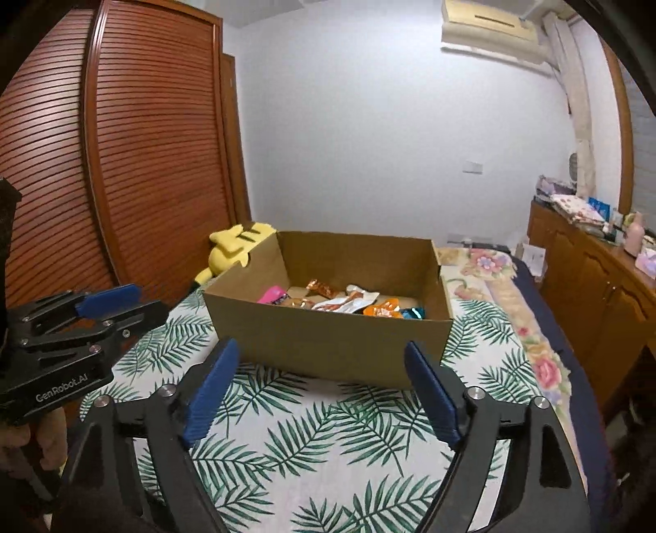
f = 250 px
- How far is the spot at pixel column 515, row 314 from where the picture was taken? Measure in inches. A rough figure will do.
- 30 inches
- How far is the spot at pixel column 188, row 320 from where the picture was taken? Measure in inches. A rough figure will do.
- 18 inches
- How far is the spot at pixel column 404, row 221 from where the picture was taken? Measure in inches. A rough figure will do.
- 79 inches
- How far is the spot at pixel column 441, row 348 from where the picture was taken? Measure in inches. A rough figure will do.
- 10 inches
- How far is the spot at pixel column 135, row 196 from where the picture was taken? Measure in inches. A rough figure will do.
- 27 inches
- How far is the spot at pixel column 248, row 124 from where the picture was taken? Measure in inches. A rough figure will do.
- 77 inches
- Could you estimate how far the spot at pixel column 402, row 427 is from the camera? Measure in inches. A rough figure will do.
- 10 inches
